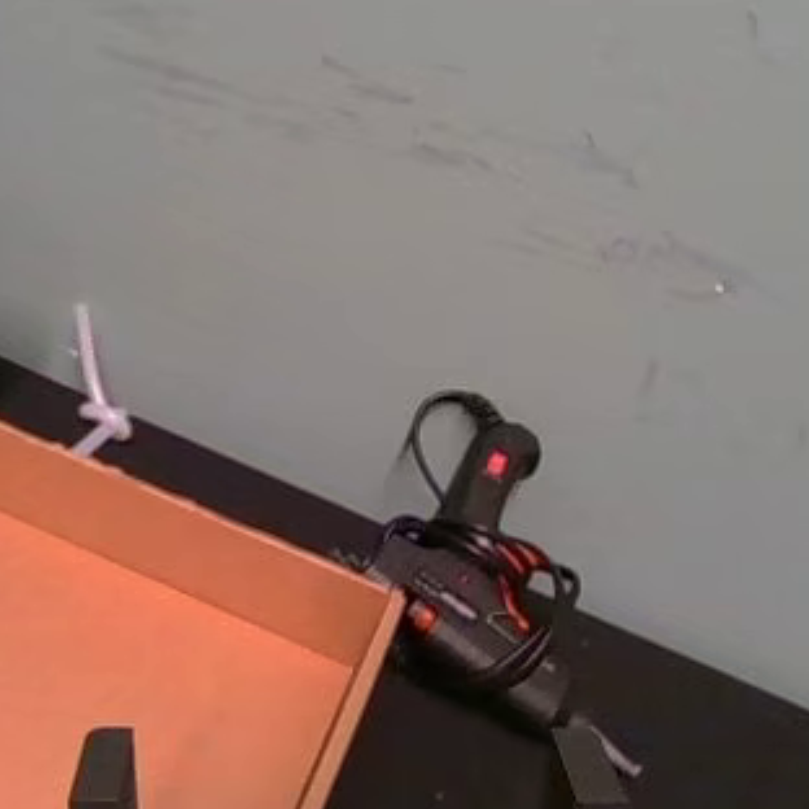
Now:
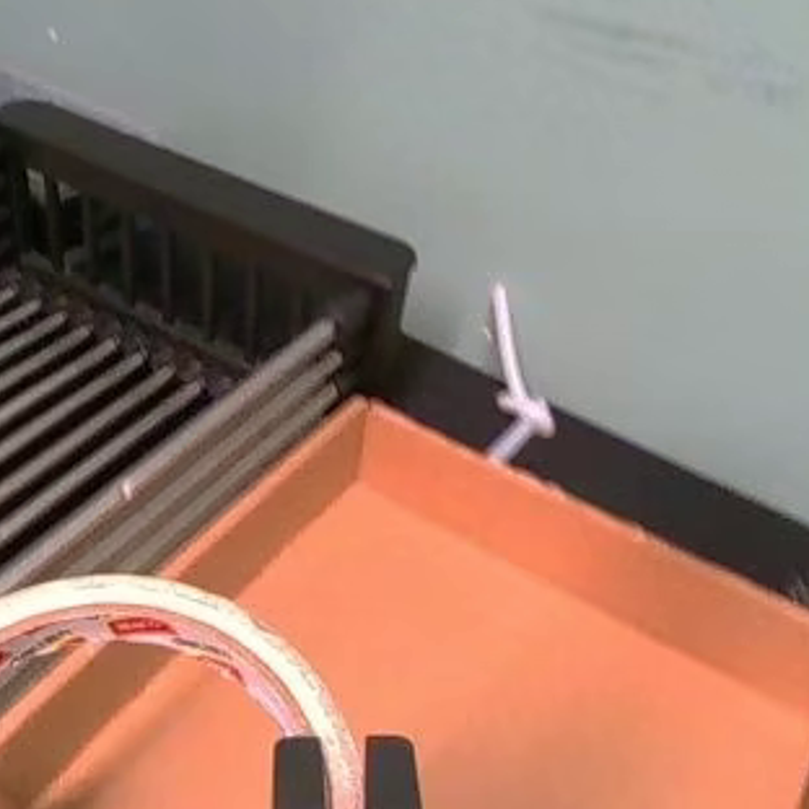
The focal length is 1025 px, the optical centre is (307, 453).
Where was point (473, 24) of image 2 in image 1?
[44, 58]
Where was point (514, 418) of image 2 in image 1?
[95, 424]
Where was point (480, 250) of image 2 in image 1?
[62, 270]
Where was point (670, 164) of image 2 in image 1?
[218, 190]
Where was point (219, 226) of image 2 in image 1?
out of view
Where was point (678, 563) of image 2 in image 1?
[223, 529]
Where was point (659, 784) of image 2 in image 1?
[206, 723]
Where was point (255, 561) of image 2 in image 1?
out of view
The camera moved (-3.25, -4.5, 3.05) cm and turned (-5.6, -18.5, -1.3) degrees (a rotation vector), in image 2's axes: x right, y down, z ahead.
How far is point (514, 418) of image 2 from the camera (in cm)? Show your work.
Same point in image 1: (95, 424)
Lens distortion: small
With the camera's turn undone = (95, 424) rotated by (5.6, 18.5, 1.3) degrees = (431, 322)
Parallax in y = 322 − 418 = -96 px
Pixels from centre = 322 − 453 = -131 px
Depth = (focal length × move down − pixels from centre × move ahead) / parallax = (1025 × (-4.5) − (-131) × 3.05) / (-96) = (-4612.5 − (-399.55)) / (-96) = -4212.95 / (-96) = 43.9 cm
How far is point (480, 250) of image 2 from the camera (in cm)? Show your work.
Same point in image 1: (62, 270)
Lens distortion: small
With the camera's turn undone = (62, 270) rotated by (5.6, 18.5, 1.3) degrees = (402, 167)
Parallax in y = 167 − 250 = -83 px
Pixels from centre = 167 − 453 = -286 px
Depth = (focal length × move down − pixels from centre × move ahead) / parallax = (1025 × (-4.5) − (-286) × 3.05) / (-83) = (-4612.5 − (-872.3)) / (-83) = -3740.2 / (-83) = 45.1 cm
